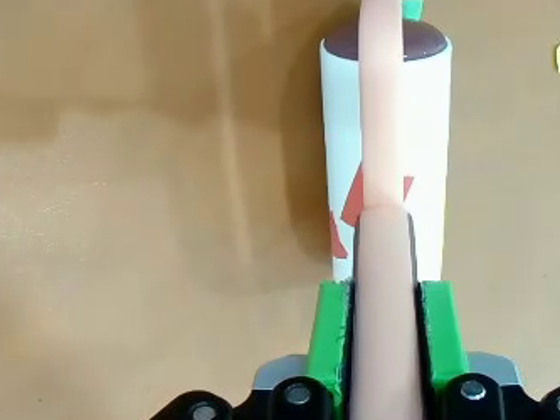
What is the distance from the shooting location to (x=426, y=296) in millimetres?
138

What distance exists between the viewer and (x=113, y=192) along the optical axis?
188 mm

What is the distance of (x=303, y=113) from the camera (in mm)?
215

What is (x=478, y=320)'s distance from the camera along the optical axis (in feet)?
1.184

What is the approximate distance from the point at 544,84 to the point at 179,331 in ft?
0.707

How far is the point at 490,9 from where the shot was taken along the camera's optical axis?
24.3 cm

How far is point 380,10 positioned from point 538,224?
24.3cm

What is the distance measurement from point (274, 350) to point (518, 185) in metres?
0.162

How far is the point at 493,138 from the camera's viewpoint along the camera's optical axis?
28.6 cm

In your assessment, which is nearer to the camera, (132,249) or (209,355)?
(132,249)

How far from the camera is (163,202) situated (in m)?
0.200

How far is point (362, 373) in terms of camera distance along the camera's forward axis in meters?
0.122

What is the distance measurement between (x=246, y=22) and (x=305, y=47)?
0.084ft

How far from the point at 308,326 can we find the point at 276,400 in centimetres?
16.1

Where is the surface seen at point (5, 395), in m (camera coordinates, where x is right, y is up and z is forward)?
(-0.099, -0.067, 0.197)

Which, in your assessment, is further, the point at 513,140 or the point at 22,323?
the point at 513,140

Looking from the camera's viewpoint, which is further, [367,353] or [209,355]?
[209,355]

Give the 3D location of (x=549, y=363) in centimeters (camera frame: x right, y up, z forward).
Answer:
(22.5, -13.6, 47.7)

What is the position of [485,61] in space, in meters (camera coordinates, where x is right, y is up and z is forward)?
(0.091, 0.066, 0.257)

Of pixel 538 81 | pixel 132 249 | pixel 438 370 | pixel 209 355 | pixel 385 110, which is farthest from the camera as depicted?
pixel 538 81

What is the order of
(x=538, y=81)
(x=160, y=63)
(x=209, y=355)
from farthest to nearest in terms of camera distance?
(x=538, y=81) > (x=209, y=355) > (x=160, y=63)

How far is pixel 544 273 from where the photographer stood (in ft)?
1.271
